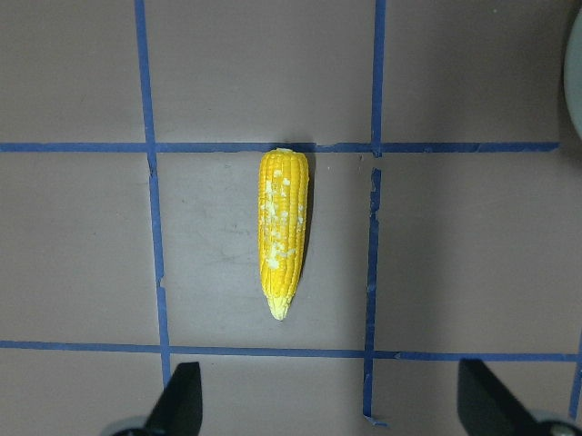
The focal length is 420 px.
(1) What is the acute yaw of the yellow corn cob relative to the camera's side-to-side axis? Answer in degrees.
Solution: approx. 88°
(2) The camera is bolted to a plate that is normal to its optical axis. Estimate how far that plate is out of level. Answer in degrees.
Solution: approx. 14°
